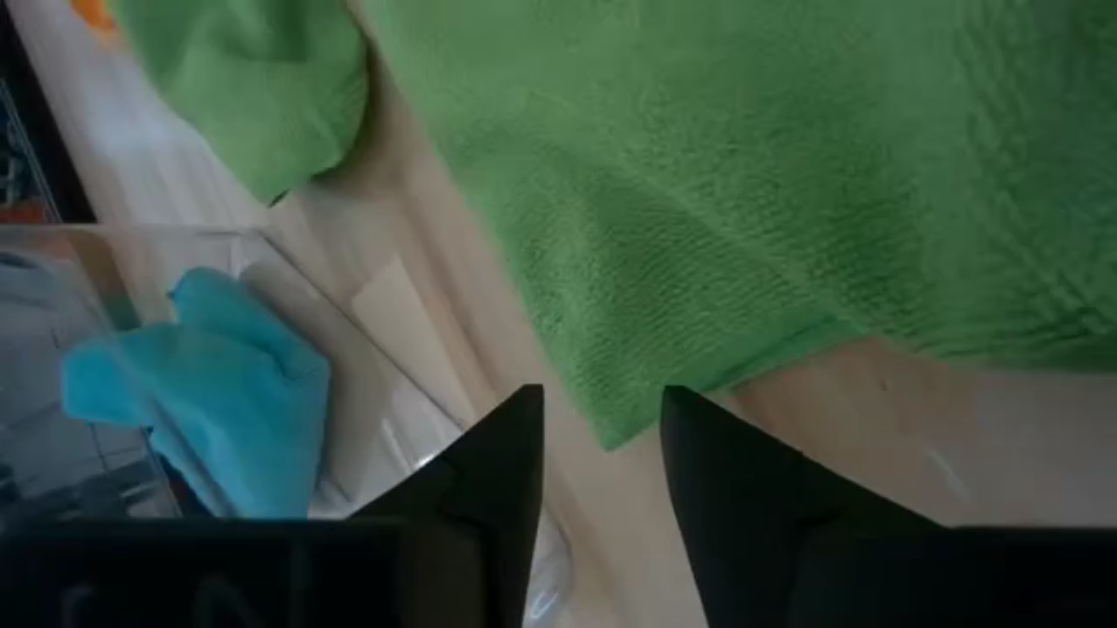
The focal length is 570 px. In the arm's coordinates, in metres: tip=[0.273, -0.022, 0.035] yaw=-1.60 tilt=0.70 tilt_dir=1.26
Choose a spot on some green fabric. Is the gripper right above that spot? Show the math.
Green fabric: pixel (253, 63)
Where the gripper would land: (693, 379)
Error right in the picture ≈ -0.158 m
Error up in the picture ≈ 0.094 m
Picture right, in the arm's axes = (cos(yaw), sin(yaw)) = (cos(-1.60), sin(-1.60)) = (-0.029, -1.000)
Picture up, in the arm's axes = (-sin(yaw), cos(yaw)) = (1.000, -0.029)
Move = error right × picture right + error up × picture up = -0.158 × (-0.029, -1.000) + 0.094 × (1.000, -0.029) = (0.099, 0.155) m
New position = tip + move = (0.273, -0.022) + (0.099, 0.155) = (0.372, 0.133) m
Distance to move = √(0.099² + 0.155²) = 0.184 m
Lined up (within 0.02 m)? 0.184 ≥ 0.02, so no
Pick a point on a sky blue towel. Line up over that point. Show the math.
Sky blue towel: pixel (231, 374)
Where the gripper would land: (693, 379)
Error right in the picture ≈ -0.187 m
Error up in the picture ≈ -0.022 m
Picture right, in the arm's axes = (cos(yaw), sin(yaw)) = (cos(-1.60), sin(-1.60)) = (-0.029, -1.000)
Picture up, in the arm's axes = (-sin(yaw), cos(yaw)) = (1.000, -0.029)
Move = error right × picture right + error up × picture up = -0.187 × (-0.029, -1.000) + (-0.022) × (1.000, -0.029) = (-0.017, 0.188) m
New position = tip + move = (0.273, -0.022) + (-0.017, 0.188) = (0.256, 0.166) m
Distance to move = √((-0.017)² + 0.188²) = 0.189 m
Lined up before the move (within 0.02 m)? 0.189 ≥ 0.02, so no
